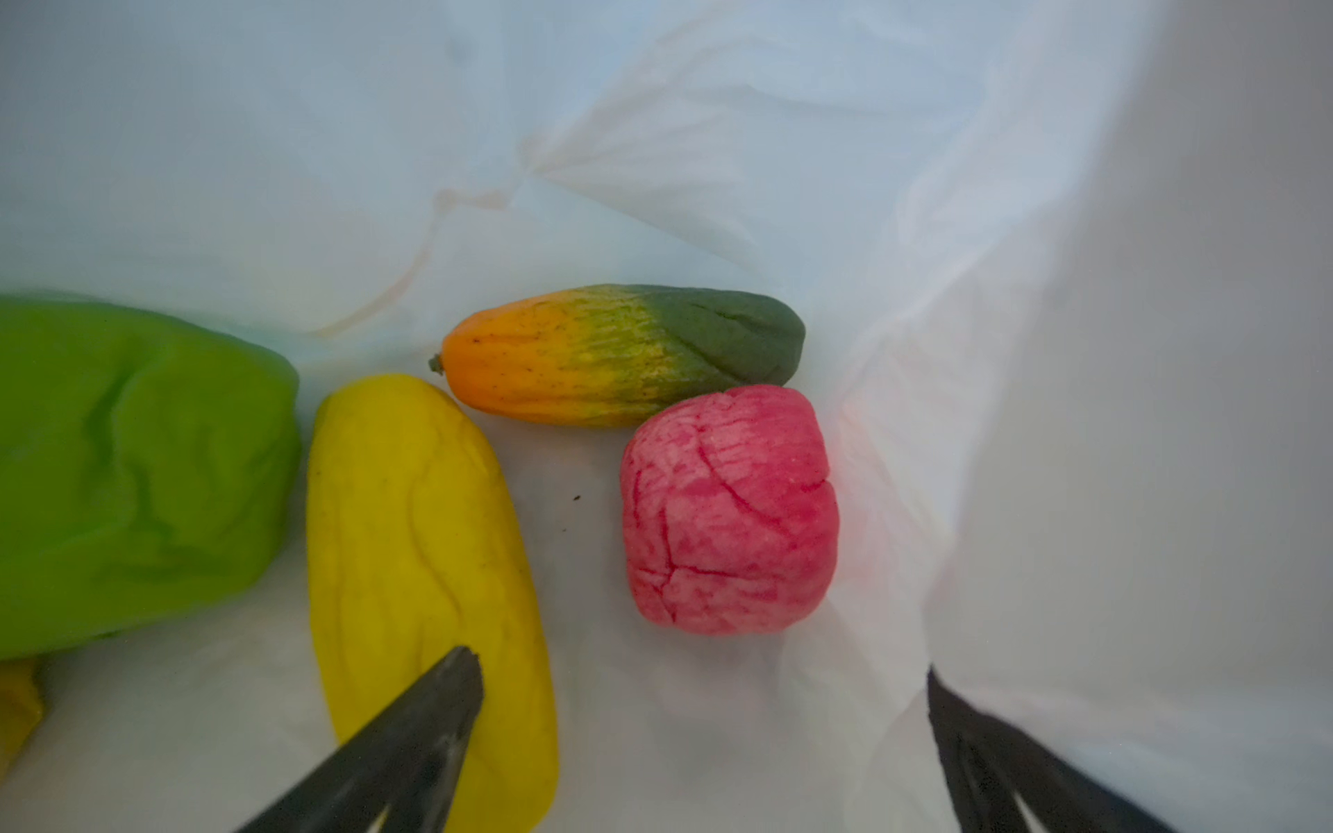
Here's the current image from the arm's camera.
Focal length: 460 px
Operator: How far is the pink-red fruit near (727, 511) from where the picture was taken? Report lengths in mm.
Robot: Around 123 mm
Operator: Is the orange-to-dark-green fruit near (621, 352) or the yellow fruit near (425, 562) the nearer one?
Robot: The yellow fruit
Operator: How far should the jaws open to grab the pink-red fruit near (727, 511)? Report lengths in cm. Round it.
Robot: Around 6 cm
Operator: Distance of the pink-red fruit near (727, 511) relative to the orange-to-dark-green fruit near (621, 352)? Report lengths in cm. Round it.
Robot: Around 5 cm
